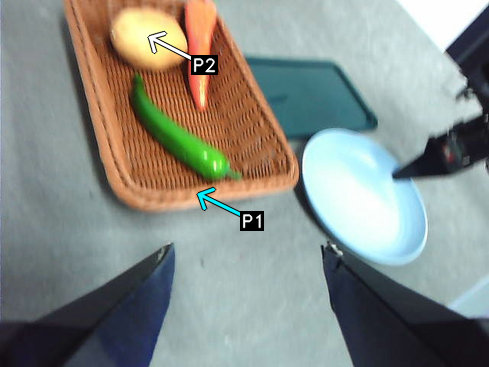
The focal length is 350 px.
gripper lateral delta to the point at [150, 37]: 11 cm left.
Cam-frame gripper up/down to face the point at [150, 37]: Up.
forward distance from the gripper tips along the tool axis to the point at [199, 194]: 17 cm.
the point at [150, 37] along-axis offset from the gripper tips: 30 cm.
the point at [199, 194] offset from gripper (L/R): 4 cm left.
